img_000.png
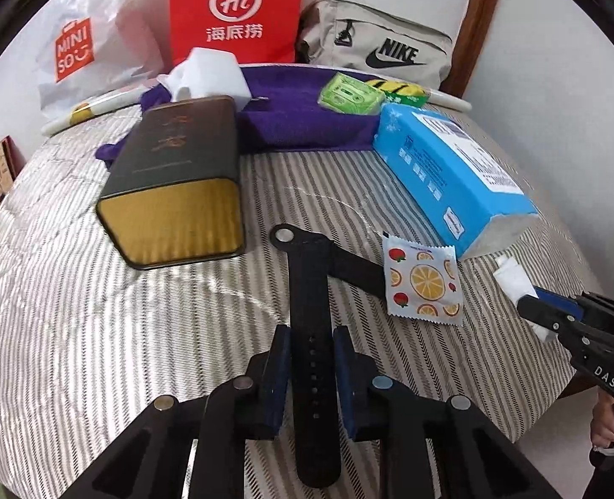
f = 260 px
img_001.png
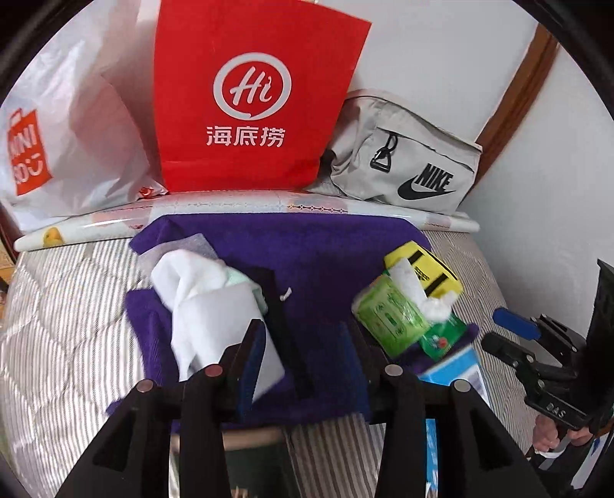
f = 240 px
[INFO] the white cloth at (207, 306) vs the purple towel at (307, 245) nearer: white cloth
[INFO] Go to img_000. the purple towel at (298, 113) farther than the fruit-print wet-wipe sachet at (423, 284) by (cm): 5.7
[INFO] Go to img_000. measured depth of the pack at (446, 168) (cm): 16.6
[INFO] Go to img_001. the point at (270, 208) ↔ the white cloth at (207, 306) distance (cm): 15.6
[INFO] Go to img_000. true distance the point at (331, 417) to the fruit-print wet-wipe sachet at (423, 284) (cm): 10.3
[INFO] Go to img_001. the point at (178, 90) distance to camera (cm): 17.2
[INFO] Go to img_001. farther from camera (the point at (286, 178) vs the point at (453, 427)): point at (286, 178)
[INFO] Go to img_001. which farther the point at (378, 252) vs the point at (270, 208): point at (378, 252)
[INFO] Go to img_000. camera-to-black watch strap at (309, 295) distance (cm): 13.8
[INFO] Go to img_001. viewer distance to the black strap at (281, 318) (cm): 23.0
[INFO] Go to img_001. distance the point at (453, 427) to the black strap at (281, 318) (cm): 19.3
